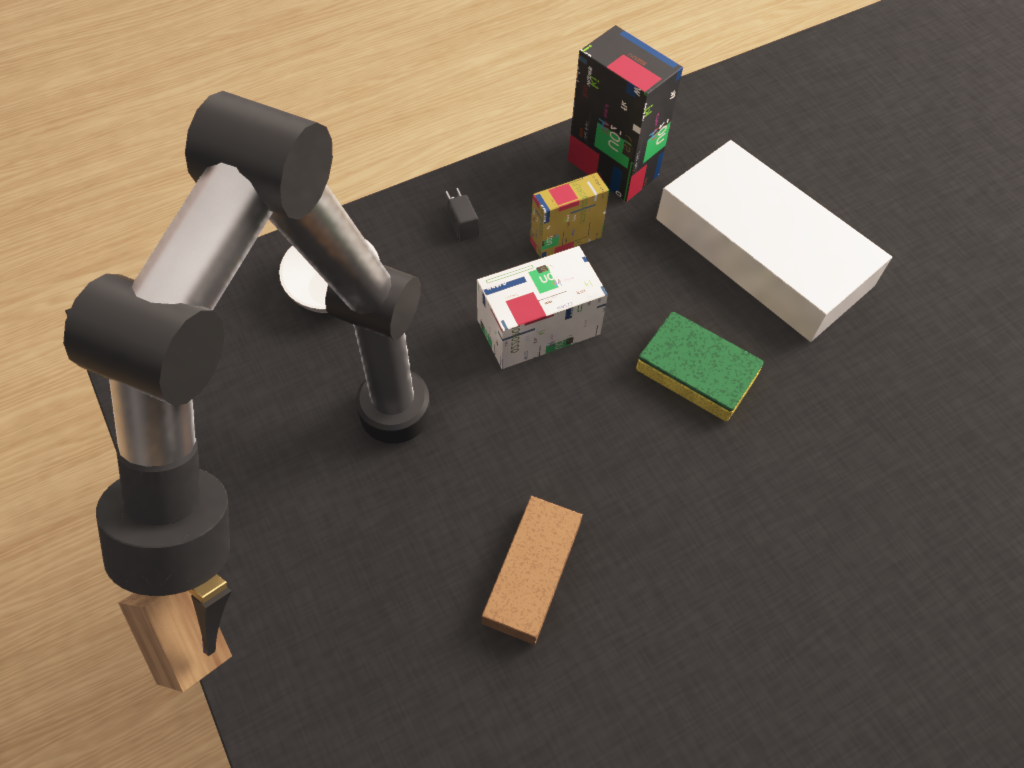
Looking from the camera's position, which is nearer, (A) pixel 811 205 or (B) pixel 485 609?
(B) pixel 485 609

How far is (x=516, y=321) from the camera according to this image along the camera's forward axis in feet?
2.835

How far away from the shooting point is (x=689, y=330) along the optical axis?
3.011ft

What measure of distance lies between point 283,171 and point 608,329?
1.761 feet

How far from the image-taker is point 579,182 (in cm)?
94.9

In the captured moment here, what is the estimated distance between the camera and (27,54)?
2473 millimetres

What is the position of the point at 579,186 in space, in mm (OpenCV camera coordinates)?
(71, -208, 946)

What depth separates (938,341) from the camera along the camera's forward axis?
0.950m

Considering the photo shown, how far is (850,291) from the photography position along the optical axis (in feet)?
3.006

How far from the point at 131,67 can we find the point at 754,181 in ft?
6.774

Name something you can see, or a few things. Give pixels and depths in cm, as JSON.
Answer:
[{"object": "plug", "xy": [463, 217], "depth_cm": 97.9}]

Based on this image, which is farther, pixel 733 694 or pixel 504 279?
pixel 504 279

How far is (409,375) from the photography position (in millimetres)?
821

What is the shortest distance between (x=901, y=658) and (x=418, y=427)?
47.8cm

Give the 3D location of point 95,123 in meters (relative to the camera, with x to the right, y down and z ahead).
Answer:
(-1.086, -0.679, 2.345)

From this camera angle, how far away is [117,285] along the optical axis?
462mm

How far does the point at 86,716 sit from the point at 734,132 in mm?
1457

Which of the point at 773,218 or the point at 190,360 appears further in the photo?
the point at 773,218
